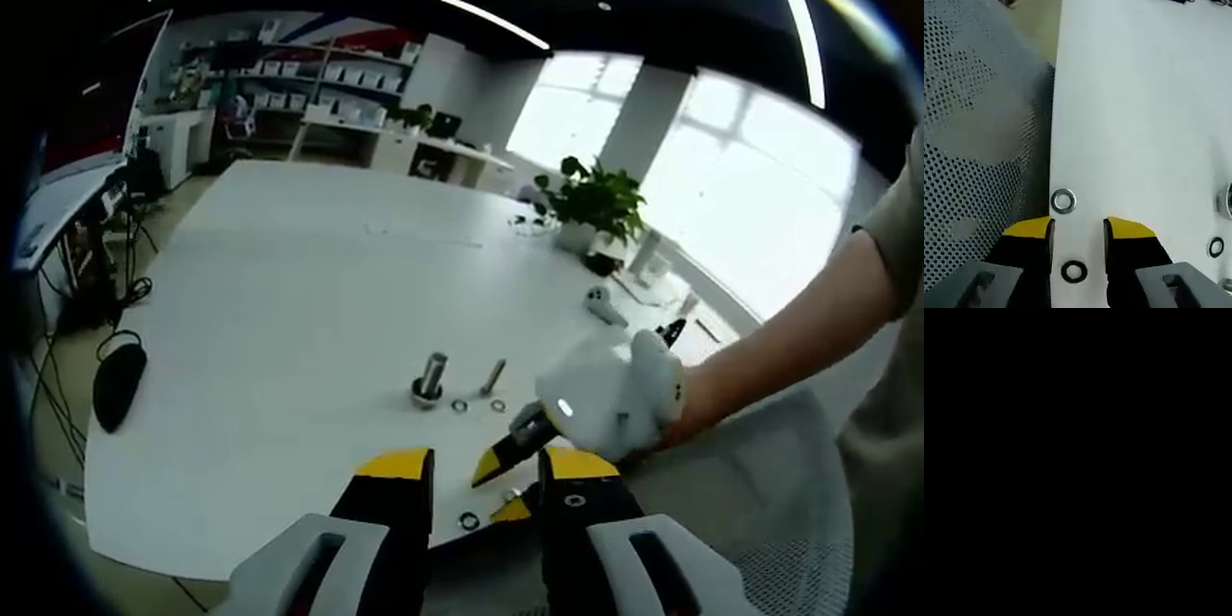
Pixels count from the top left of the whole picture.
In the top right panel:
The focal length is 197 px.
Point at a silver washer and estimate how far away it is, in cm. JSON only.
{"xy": [1062, 200], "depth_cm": 14.2}
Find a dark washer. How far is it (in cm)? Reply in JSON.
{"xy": [1074, 271], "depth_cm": 11.8}
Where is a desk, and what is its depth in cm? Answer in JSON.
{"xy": [1159, 77], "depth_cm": 19.1}
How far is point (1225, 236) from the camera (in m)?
0.115
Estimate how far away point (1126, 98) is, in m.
0.180
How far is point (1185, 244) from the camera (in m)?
0.119
